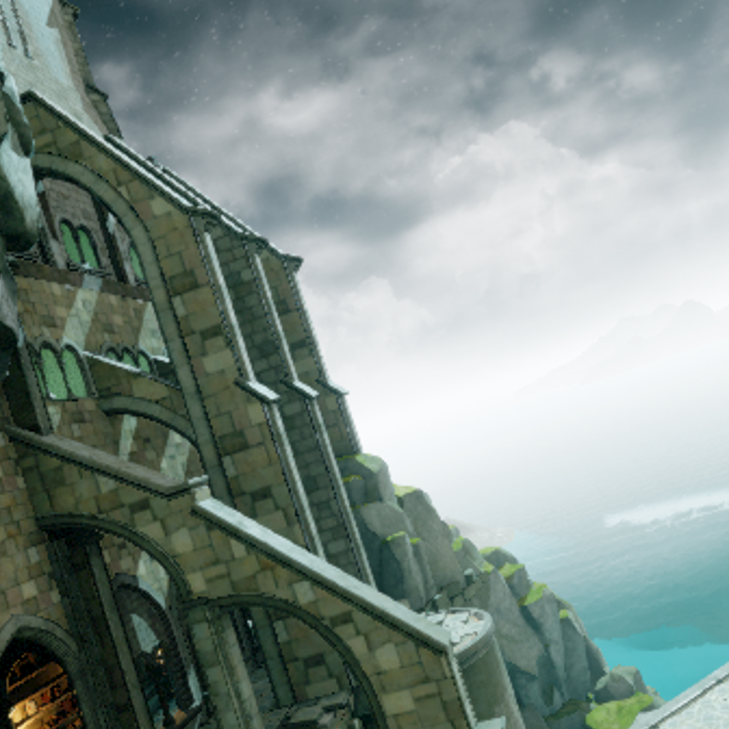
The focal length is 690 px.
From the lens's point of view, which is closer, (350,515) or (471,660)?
(471,660)

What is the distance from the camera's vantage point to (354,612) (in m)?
16.9

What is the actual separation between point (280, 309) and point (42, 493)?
14322 mm

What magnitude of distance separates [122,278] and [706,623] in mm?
55641

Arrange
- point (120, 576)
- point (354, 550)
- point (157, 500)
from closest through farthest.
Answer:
point (157, 500) → point (120, 576) → point (354, 550)

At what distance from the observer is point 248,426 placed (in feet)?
72.5

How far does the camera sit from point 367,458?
29970 millimetres

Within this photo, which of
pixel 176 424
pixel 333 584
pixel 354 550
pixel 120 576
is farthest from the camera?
pixel 354 550

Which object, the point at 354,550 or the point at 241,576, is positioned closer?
the point at 241,576

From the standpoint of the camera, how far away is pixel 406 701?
1654 centimetres

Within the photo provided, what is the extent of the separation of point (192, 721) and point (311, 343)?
50.0 ft

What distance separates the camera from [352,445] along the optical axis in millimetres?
30109

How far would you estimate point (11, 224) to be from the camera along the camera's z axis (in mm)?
17614

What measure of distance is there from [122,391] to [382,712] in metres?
12.9

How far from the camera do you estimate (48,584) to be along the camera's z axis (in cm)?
1854

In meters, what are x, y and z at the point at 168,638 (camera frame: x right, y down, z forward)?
(-6.21, 8.84, 22.53)

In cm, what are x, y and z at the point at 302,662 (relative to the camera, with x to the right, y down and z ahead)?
(-186, 932, 2155)

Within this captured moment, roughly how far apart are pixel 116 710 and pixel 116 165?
16.3 metres

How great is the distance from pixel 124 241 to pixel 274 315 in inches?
306

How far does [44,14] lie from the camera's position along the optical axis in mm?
31741

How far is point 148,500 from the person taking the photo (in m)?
18.2

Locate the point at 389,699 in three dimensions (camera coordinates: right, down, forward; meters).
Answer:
(0.65, 8.16, 16.63)

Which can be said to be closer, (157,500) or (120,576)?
(157,500)
